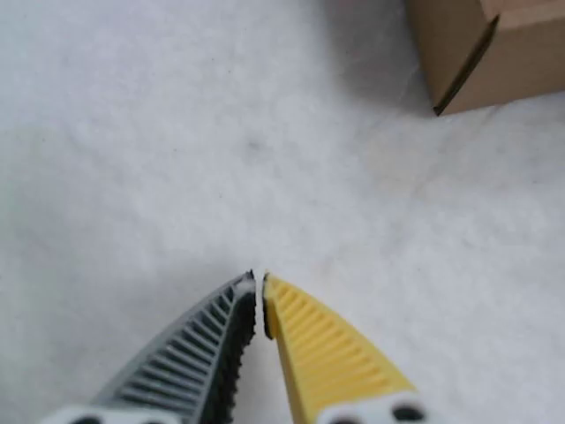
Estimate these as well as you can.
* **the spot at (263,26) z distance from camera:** 18.4 cm
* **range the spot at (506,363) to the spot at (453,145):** 8.7 cm
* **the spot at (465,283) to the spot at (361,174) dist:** 5.9 cm
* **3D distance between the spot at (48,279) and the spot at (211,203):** 7.7 cm
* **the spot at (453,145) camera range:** 16.6 cm
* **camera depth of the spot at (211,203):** 17.2 cm
